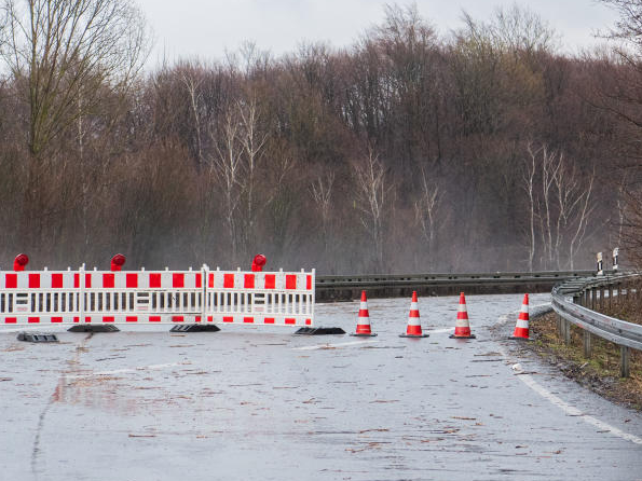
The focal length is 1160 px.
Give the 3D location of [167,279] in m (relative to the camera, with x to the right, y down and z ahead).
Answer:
(-3.08, 0.79, 23.49)

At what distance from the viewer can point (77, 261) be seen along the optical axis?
48.8 m

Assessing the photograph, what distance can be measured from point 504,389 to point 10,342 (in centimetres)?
1058

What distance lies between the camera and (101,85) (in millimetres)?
51194

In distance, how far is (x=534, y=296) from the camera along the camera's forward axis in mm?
44297

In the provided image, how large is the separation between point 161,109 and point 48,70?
29752 millimetres

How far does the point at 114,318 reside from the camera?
928 inches

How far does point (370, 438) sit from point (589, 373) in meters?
6.16

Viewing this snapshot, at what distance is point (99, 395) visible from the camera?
42.4ft

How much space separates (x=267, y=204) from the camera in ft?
215

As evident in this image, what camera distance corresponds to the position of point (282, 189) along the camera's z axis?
6768 cm

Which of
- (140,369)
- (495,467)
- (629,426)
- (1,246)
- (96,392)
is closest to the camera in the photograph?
(495,467)

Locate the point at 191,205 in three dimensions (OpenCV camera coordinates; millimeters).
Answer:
(-6447, -1749, 58112)

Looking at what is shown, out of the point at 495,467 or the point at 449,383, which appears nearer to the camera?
the point at 495,467

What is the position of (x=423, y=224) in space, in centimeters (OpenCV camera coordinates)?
(681, -104, 7709)

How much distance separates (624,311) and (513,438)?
66.4ft

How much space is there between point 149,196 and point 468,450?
46.9 metres

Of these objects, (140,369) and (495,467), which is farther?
(140,369)

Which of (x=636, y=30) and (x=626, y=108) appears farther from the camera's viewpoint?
(x=626, y=108)

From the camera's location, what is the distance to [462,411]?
38.1ft

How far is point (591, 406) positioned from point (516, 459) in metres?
3.66

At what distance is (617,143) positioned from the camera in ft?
72.1

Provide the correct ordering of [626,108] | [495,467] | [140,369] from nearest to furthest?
[495,467] → [140,369] → [626,108]
